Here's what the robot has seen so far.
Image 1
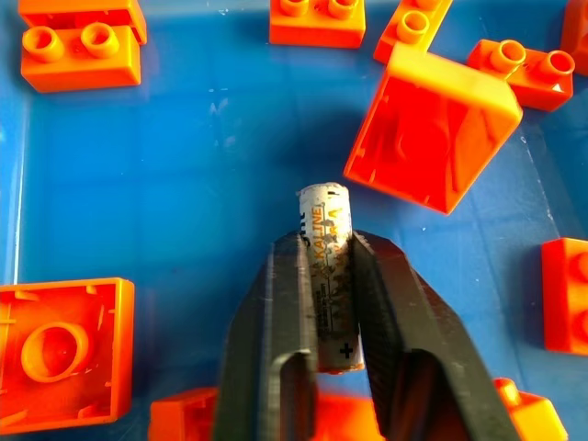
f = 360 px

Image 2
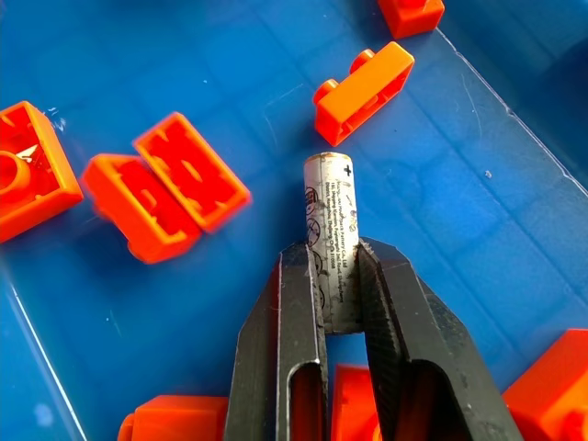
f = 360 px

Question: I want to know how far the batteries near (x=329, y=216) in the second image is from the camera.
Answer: roughly 95 millimeters

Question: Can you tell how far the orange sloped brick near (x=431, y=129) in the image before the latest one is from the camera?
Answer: roughly 100 millimeters

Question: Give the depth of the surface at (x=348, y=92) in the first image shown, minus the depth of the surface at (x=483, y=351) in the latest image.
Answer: 25 millimeters

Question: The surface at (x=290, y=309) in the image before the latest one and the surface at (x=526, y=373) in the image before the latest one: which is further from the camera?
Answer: the surface at (x=526, y=373) in the image before the latest one

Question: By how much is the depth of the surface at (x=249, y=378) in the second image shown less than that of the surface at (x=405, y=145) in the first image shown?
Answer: 46 millimeters

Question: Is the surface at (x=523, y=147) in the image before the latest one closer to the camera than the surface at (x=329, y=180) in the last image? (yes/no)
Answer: no

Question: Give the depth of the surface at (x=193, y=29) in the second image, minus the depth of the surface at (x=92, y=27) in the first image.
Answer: 24 millimeters

